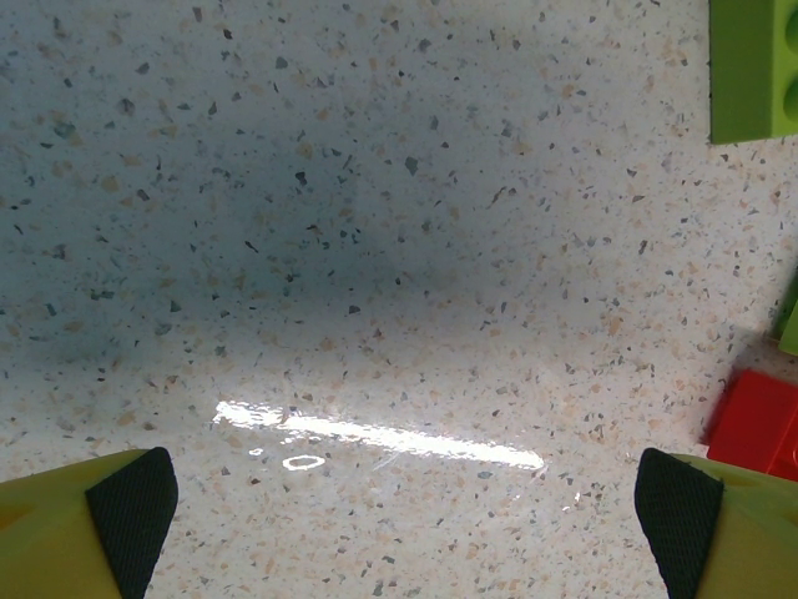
how far should the hand go to the side and up or down to be in front of the lime brick @ column 756, row 69
(in millimetres) 88 millimetres to the right / 69 millimetres up
Figure out the distance from the fingertips to the red brick @ column 758, row 422. (in millimetres) approx. 119 millimetres
Along the tool's pointing axis, how far past the tip is the lime brick @ column 756, row 69, in millimetres? approx. 70 millimetres
